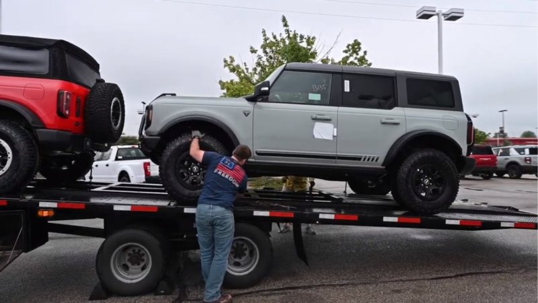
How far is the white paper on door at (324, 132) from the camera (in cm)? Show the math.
Opposite edges: (313, 130), (334, 130)
Real size ≈ 24.8 cm
Size in pixels = 334 - 313 = 21 px
Focal length ≈ 400 px
Depth = focal length × real size / size in pixels = 400 × 24.8 / 21 = 472.4 cm
